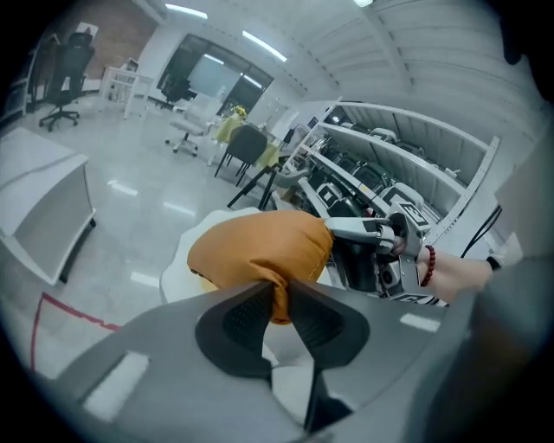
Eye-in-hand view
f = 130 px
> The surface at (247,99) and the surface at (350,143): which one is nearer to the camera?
The surface at (350,143) is closest.
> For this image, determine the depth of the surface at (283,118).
Maybe 3.78 m.
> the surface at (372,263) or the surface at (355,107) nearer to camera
It's the surface at (372,263).
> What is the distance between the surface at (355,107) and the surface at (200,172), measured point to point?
Best guess: 2.18 m.
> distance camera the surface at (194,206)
It's 1.08 m away.
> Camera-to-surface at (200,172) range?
That's 1.48 m.
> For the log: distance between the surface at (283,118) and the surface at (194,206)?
roughly 4.32 m
